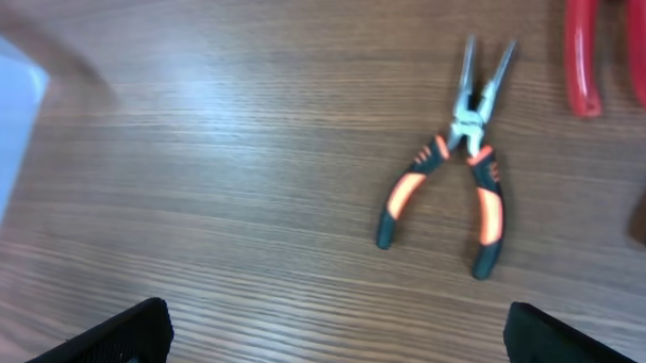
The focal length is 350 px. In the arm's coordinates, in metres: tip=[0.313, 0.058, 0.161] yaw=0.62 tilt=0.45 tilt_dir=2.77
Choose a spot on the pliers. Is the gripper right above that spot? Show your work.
Pliers: at (471, 118)
Where the gripper would land: (395, 227)
Offset right in the picture ≈ 0.050 m
Offset up in the picture ≈ 0.076 m
Picture right, in the arm's axes = (cos(yaw), sin(yaw)) = (cos(0.62), sin(0.62)) = (0.814, 0.581)
Picture up, in the arm's axes = (-sin(yaw), cos(yaw)) = (-0.581, 0.814)
Move = offset right × picture right + offset up × picture up = 0.050 × (0.814, 0.581) + 0.076 × (-0.581, 0.814) = (-0.003, 0.091) m
Goal = tip + move = (0.313, 0.058) + (-0.003, 0.091) = (0.310, 0.149) m
Length of the move = √((-0.003)² + 0.091²) = 0.091 m
Lined up (within 0.02 m)? 0.091 ≥ 0.02, so no
